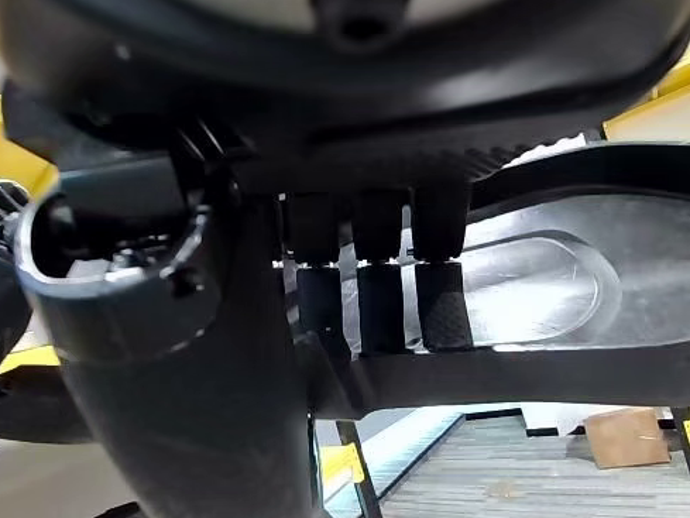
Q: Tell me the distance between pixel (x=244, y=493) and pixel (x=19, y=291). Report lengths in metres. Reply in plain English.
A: From pixel (x=244, y=493) to pixel (x=19, y=291) it is 0.171 metres.
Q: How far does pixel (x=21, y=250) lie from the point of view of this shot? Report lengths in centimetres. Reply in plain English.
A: From where the picture was taken, pixel (x=21, y=250) is about 6.0 centimetres away.
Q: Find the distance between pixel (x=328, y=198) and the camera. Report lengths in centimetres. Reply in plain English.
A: From the lens, pixel (x=328, y=198) is about 10.4 centimetres away.
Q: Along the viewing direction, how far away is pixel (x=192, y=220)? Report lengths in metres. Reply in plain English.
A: From the viewpoint of this photo, pixel (x=192, y=220) is 0.061 metres away.
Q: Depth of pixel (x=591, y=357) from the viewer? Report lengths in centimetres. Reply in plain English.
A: The distance from the camera to pixel (x=591, y=357) is 12.5 centimetres.
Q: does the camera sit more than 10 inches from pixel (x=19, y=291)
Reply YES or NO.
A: NO
